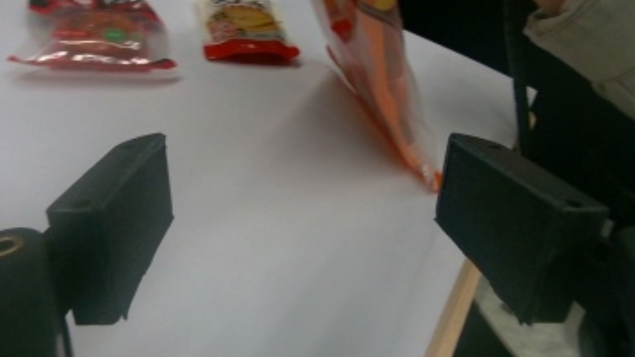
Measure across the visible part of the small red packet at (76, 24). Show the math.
True size ≈ 11.5 cm
Endpoints: (29, 24), (162, 24)
Size in the image = 162 − 29 = 133 px
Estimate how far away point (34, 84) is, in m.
0.282
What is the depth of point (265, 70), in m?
0.362
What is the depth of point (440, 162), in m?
0.308
